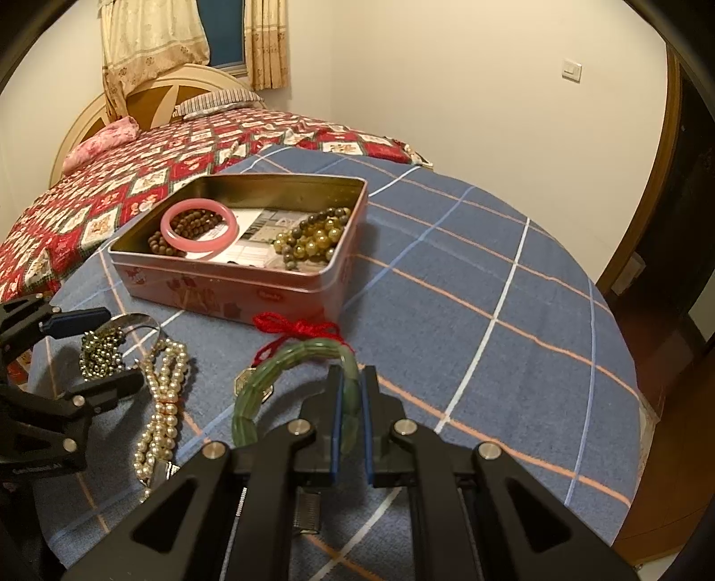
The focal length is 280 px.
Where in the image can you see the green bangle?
[286, 358]

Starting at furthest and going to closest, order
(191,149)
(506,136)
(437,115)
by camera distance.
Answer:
(437,115), (506,136), (191,149)

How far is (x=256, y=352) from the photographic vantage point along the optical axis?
160 millimetres

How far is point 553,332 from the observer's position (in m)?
0.170

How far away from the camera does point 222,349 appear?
160 millimetres

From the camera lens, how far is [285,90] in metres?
1.806

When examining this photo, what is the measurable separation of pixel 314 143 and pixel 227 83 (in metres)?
1.891

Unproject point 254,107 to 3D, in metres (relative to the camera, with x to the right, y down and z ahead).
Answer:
(-0.682, -1.422, 1.504)

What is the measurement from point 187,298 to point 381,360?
139 mm

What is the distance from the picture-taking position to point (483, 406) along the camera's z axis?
135 mm

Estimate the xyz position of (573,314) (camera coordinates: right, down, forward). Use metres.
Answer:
(0.196, 0.008, 0.180)

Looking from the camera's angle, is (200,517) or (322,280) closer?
(200,517)

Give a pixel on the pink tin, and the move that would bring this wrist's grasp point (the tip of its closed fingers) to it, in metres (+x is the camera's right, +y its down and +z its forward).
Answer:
(250, 295), offset (-0.058, -0.042, 0.024)

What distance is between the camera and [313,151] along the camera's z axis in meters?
0.391

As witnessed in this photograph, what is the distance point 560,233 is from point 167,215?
4.499 feet

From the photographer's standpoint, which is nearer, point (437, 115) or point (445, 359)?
point (445, 359)

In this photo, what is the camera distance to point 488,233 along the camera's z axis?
0.874ft

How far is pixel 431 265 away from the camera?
22.4cm

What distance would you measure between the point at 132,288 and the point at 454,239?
0.999 feet

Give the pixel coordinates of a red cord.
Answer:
(300,329)
